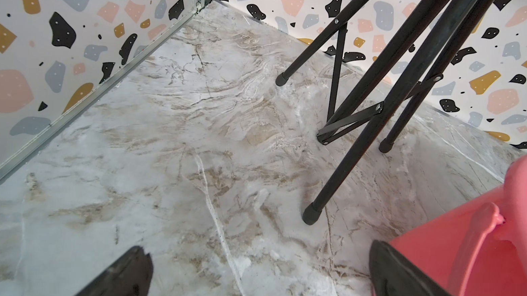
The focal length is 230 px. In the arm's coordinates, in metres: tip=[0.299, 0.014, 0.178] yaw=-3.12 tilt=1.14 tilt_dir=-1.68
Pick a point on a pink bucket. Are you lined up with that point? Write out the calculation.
Pink bucket: at (517, 232)
Spot straight below the gripper: (213, 288)
Offset right in the image ≈ 0.152 m
Offset up in the image ≈ 0.017 m
Image right, in the arm's axes = (cos(yaw), sin(yaw)) = (cos(-3.12), sin(-3.12)) = (-1.000, -0.022)
Image up, in the arm's axes = (-sin(yaw), cos(yaw)) = (0.022, -1.000)
Move = offset right × image right + offset up × image up = 0.152 × (-1.000, -0.022) + 0.017 × (0.022, -1.000) = (-0.152, -0.020) m
Target = tip + move = (0.299, 0.014) + (-0.152, -0.020) = (0.147, -0.006) m
Distance to move = √((-0.152)² + (-0.020)²) = 0.153 m
Lined up (within 0.02 m)? 0.153 ≥ 0.02, so no
